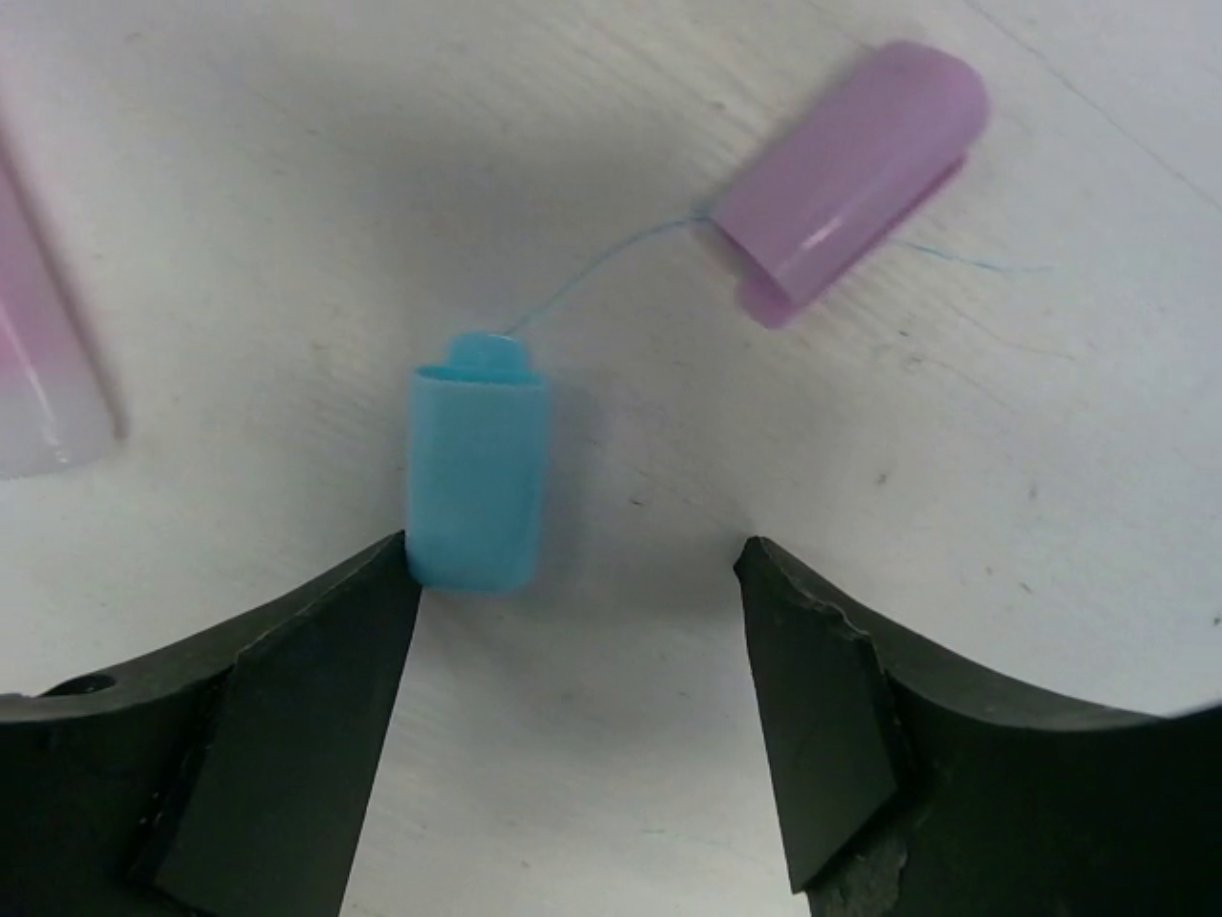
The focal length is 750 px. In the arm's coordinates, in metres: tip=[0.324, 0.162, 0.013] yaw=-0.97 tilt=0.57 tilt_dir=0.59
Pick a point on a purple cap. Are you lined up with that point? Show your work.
Purple cap: pixel (881, 142)
Going straight down, the gripper lands at: (579, 552)
Error right in the picture ≈ 0.044 m
Error up in the picture ≈ 0.074 m
Picture right, in the arm's axes = (cos(yaw), sin(yaw)) = (cos(-0.97), sin(-0.97)) = (0.565, -0.825)
Picture up, in the arm's axes = (-sin(yaw), cos(yaw)) = (0.825, 0.565)
Move = error right × picture right + error up × picture up = 0.044 × (0.565, -0.825) + 0.074 × (0.825, 0.565) = (0.086, 0.006) m
Goal = tip + move = (0.324, 0.162) + (0.086, 0.006) = (0.410, 0.168) m
Length of the move = √(0.086² + 0.006²) = 0.086 m
Lined up (within 0.02 m)? 0.086 ≥ 0.02, so no
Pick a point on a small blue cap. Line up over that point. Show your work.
Small blue cap: pixel (478, 425)
Going straight down, the gripper lands at: (579, 552)
Error right in the picture ≈ -0.016 m
Error up in the picture ≈ 0.029 m
Picture right, in the arm's axes = (cos(yaw), sin(yaw)) = (cos(-0.97), sin(-0.97)) = (0.565, -0.825)
Picture up, in the arm's axes = (-sin(yaw), cos(yaw)) = (0.825, 0.565)
Move = error right × picture right + error up × picture up = -0.016 × (0.565, -0.825) + 0.029 × (0.825, 0.565) = (0.015, 0.030) m
Goal = tip + move = (0.324, 0.162) + (0.015, 0.030) = (0.339, 0.192) m
Length of the move = √(0.015² + 0.030²) = 0.034 m
Already lined up (within 0.02 m)? 0.034 ≥ 0.02, so no
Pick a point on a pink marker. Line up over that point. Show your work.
Pink marker: pixel (58, 425)
Going straight down, the gripper lands at: (579, 552)
Error right in the picture ≈ -0.095 m
Error up in the picture ≈ 0.028 m
Picture right, in the arm's axes = (cos(yaw), sin(yaw)) = (cos(-0.97), sin(-0.97)) = (0.565, -0.825)
Picture up, in the arm's axes = (-sin(yaw), cos(yaw)) = (0.825, 0.565)
Move = error right × picture right + error up × picture up = -0.095 × (0.565, -0.825) + 0.028 × (0.825, 0.565) = (-0.031, 0.094) m
Goal = tip + move = (0.324, 0.162) + (-0.031, 0.094) = (0.293, 0.256) m
Length of the move = √((-0.031)² + 0.094²) = 0.099 m
Already lined up (within 0.02 m)? 0.099 ≥ 0.02, so no
